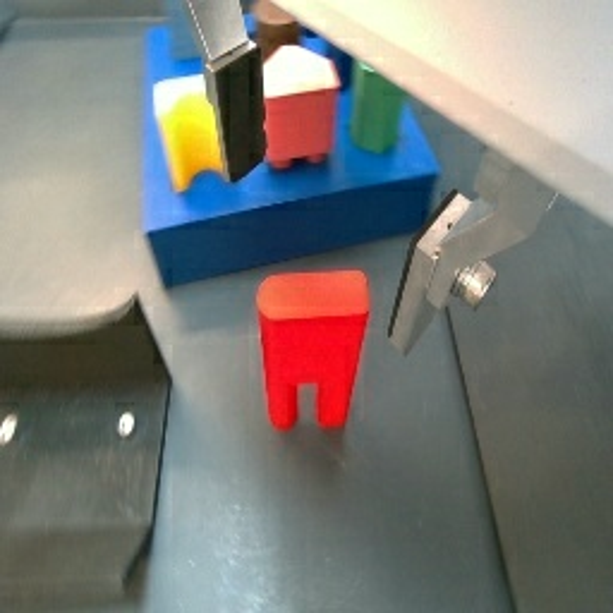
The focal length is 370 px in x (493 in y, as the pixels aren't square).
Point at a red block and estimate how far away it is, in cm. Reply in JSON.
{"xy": [312, 324], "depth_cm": 17.4}
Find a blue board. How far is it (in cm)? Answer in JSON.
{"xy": [211, 228], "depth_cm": 27.6}
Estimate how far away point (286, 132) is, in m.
0.268
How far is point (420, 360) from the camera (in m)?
0.276
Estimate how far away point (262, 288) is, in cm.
17.7
